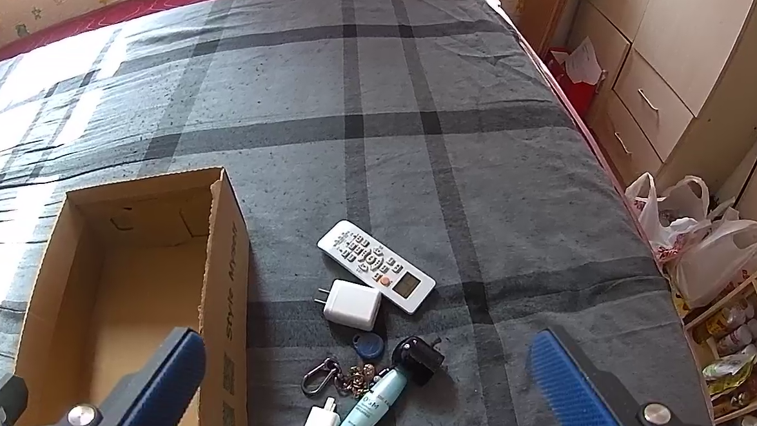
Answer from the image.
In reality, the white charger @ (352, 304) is 5 centimeters wide.
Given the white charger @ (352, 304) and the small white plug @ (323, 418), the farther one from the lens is the white charger.
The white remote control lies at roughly 44 centimeters from the camera.
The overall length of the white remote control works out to 13 centimeters.
